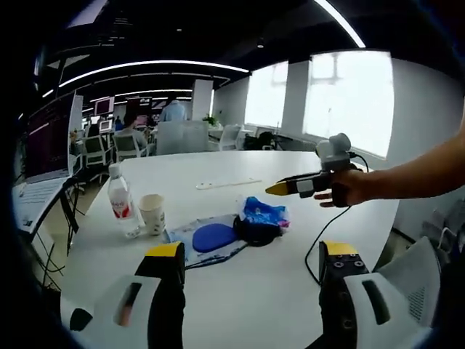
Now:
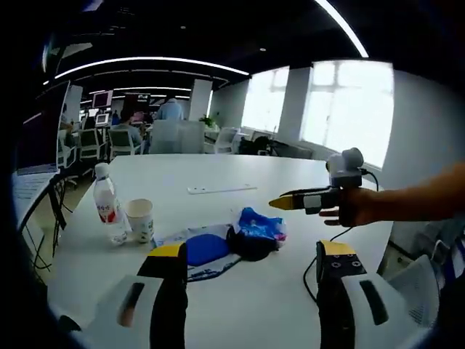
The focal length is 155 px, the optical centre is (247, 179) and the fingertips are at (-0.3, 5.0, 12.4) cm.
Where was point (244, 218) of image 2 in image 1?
[248, 207]
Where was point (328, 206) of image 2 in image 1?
[320, 189]
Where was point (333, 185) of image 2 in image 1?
[324, 170]
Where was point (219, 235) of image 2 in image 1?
[226, 224]
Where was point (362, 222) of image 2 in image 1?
[354, 202]
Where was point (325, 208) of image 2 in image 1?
[317, 191]
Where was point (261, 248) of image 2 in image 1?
[265, 234]
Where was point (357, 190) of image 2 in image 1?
[345, 172]
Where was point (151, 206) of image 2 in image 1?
[163, 199]
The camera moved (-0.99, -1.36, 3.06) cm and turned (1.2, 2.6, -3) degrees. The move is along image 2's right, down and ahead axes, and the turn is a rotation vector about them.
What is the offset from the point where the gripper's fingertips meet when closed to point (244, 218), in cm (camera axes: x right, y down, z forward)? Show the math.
Match in image 1: (248, 207)
Lens distortion: small
Without the rotation = (248, 207) rotated by (-1.2, -2.6, 3) degrees = (239, 210)
Disparity in y = 210 - 218 = -8 px, too small to triangulate
Depth ≈ 34.4 cm
Right of the camera ≈ -0.7 cm
Down from the camera ≈ 8.9 cm
Offset = (right, down, depth) - fingertips = (-0.7, 8.9, 34.4) - (-0.3, 5.0, 12.4) = (-0.4, 3.9, 22.0) cm
If I closed now, would that point be between the fingertips? no
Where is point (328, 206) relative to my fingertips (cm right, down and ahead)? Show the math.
Match in image 1: (320, 189)
Lens distortion: too large to triangulate
Depth ≈ 24.9 cm
Right of the camera ≈ 14.6 cm
Down from the camera ≈ 4.8 cm
Offset = (right, down, depth) - fingertips = (14.6, 4.8, 24.9) - (-0.3, 5.0, 12.4) = (14.9, -0.2, 12.5) cm
If I closed now, would that point be between the fingertips? no
